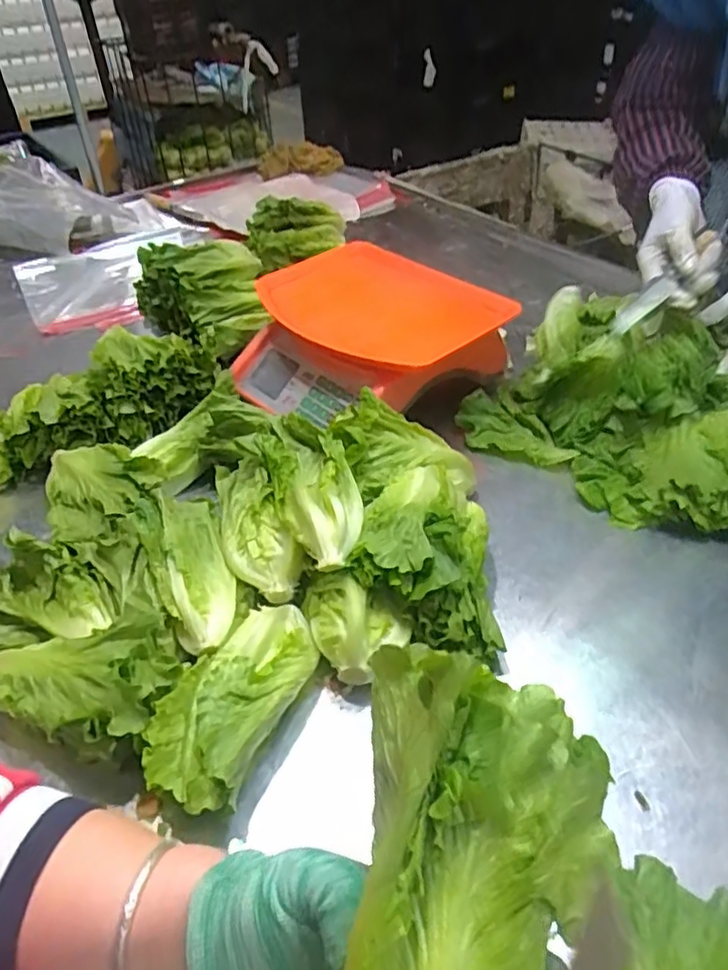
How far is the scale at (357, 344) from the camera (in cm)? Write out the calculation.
Opposite edges: (229, 369), (506, 369)
Physical span ~ 34.6 cm
Span in the image = 506 - 229 = 277 px
Focal length ~ 650 px
Distance from the camera = focal length * physical span / span in the image = 650 * 34.6 / 277 = 81.2 cm
